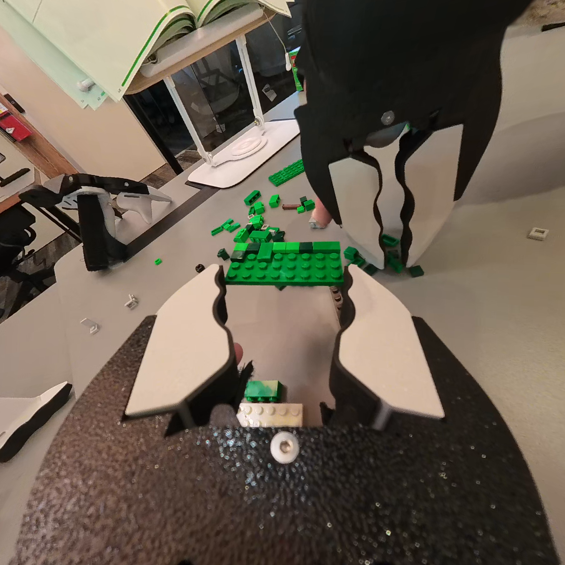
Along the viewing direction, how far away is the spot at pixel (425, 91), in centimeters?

About 10.7 cm.

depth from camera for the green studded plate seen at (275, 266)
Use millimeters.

Its depth is about 133 mm.

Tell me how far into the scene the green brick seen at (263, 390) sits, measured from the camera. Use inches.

About 6.0 in from the camera.

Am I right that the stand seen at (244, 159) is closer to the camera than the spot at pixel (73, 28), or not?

No.

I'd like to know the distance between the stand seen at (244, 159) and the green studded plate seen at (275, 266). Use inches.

Approximately 14.7 in.

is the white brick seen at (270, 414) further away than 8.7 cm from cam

Yes.

